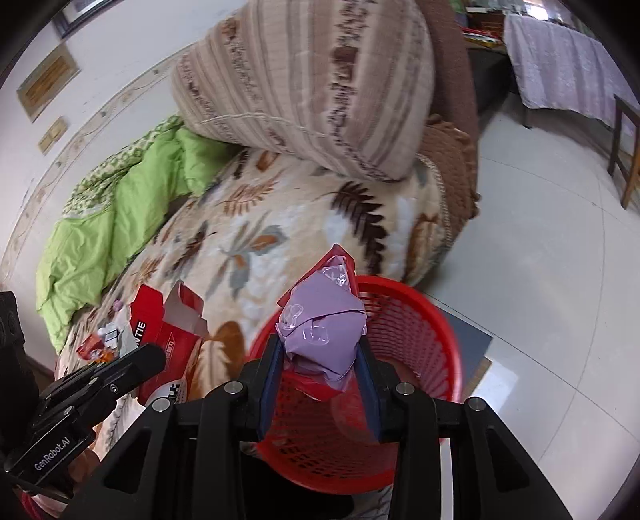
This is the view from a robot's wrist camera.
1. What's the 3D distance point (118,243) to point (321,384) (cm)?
87.4
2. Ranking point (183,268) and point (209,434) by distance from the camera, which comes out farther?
point (183,268)
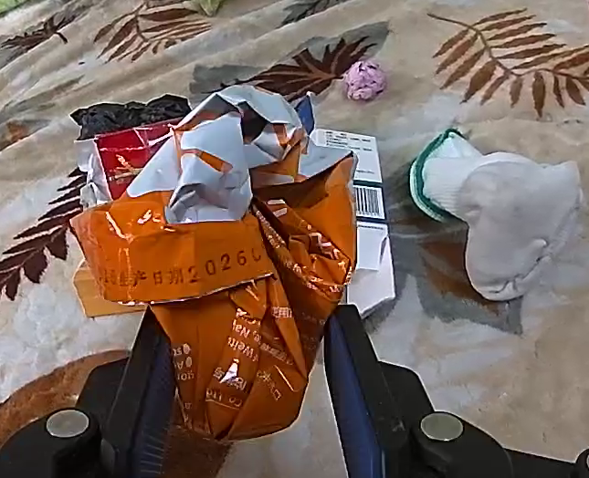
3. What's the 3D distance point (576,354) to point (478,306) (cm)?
5.2
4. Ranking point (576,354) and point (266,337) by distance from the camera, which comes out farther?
point (576,354)
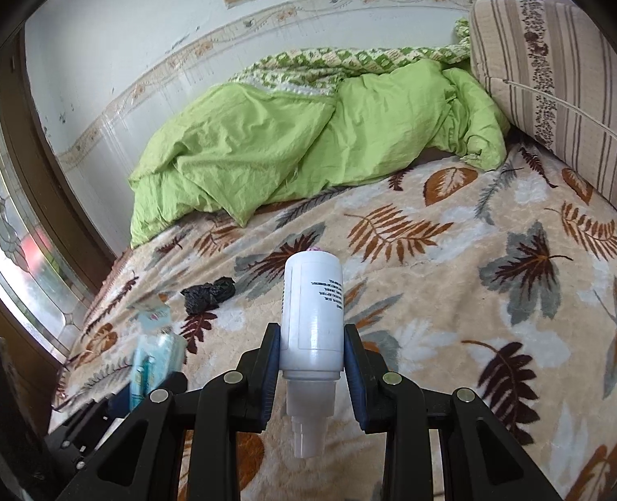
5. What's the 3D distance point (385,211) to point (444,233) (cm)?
11.6
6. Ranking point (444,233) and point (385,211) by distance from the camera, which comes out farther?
point (385,211)
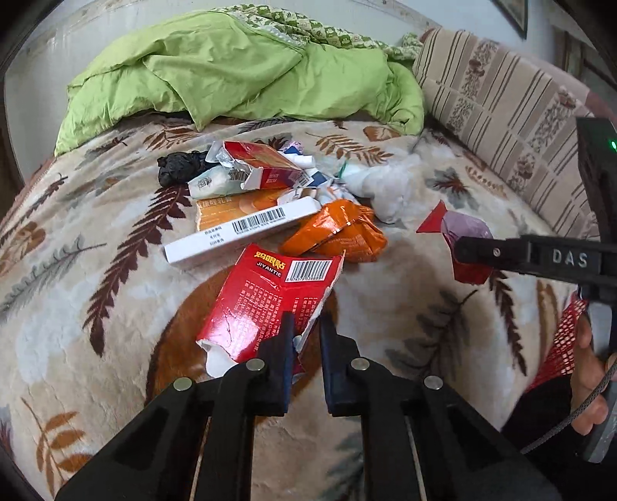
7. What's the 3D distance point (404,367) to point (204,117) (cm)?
51.7
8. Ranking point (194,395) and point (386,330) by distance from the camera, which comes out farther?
point (386,330)
